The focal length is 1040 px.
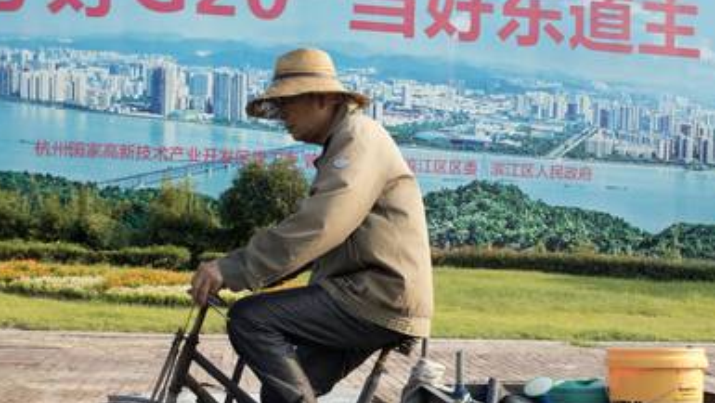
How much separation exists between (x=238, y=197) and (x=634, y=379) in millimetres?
12964

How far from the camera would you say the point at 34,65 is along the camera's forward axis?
53.2ft

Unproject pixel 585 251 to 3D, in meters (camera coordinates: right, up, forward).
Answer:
(3.93, -0.86, 18.20)

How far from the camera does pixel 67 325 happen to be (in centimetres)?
1312

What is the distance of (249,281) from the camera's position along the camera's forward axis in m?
3.38

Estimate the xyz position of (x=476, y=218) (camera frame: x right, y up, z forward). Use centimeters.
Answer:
(201, -28, 1782)

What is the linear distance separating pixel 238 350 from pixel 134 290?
11542 millimetres

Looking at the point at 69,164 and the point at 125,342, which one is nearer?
the point at 125,342

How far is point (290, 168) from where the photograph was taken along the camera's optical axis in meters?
16.4

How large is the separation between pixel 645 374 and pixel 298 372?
1192mm

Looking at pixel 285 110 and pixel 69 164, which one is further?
pixel 69 164

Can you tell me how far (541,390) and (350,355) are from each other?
693mm

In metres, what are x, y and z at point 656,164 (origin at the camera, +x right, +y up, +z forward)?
(5.41, 0.67, 19.18)

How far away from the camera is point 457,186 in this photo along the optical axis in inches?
704

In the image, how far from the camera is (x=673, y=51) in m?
19.0

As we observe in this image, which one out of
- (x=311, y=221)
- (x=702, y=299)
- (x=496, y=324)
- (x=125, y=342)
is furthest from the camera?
(x=702, y=299)

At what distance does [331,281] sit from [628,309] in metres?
13.9

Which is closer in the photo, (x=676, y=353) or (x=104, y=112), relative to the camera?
(x=676, y=353)

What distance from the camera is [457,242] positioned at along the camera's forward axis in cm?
1771

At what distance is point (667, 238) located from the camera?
18879mm

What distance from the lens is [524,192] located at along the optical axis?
59.3 feet

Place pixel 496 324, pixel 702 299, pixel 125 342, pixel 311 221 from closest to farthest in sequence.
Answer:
pixel 311 221, pixel 125 342, pixel 496 324, pixel 702 299

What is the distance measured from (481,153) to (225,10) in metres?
5.01
